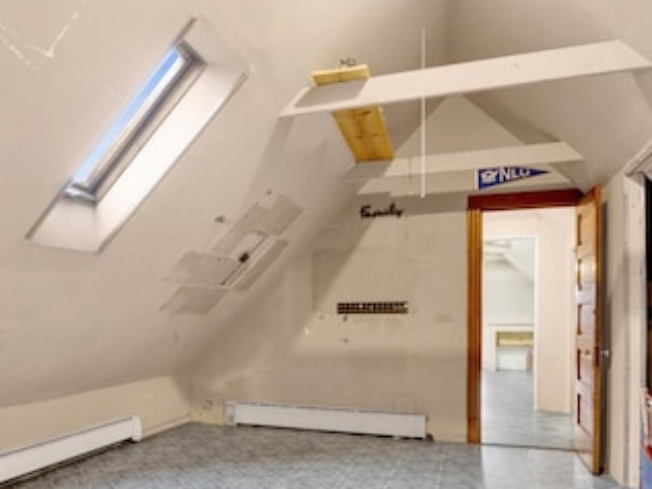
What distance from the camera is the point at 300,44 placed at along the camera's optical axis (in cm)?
307

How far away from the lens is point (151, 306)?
13.2ft

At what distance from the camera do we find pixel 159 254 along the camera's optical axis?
141 inches

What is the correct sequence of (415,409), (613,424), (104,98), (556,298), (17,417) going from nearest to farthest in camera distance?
1. (104,98)
2. (17,417)
3. (613,424)
4. (415,409)
5. (556,298)

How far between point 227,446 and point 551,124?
363 cm

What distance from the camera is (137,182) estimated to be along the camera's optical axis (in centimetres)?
301

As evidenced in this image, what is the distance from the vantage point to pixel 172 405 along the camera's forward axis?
5448mm

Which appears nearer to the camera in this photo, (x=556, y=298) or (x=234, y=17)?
(x=234, y=17)

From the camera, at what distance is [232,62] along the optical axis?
285 cm

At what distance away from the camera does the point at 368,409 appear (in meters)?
5.35

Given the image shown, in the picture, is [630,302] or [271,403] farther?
[271,403]

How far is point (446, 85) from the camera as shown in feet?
10.2

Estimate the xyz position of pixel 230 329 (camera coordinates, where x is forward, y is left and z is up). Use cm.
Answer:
(572, 103, -90)

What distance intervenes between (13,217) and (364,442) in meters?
3.72

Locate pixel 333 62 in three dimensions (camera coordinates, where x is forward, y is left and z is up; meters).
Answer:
(3.50, -0.01, 1.04)

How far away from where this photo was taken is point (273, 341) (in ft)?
18.6

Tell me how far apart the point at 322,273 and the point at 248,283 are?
832 millimetres

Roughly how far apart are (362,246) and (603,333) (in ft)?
7.02

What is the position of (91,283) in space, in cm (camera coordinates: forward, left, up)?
(320, 143, -24)

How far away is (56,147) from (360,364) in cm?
387

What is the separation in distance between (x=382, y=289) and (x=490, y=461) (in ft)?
5.91

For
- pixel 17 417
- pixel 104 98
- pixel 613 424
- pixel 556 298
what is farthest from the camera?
pixel 556 298

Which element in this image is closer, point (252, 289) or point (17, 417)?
point (17, 417)
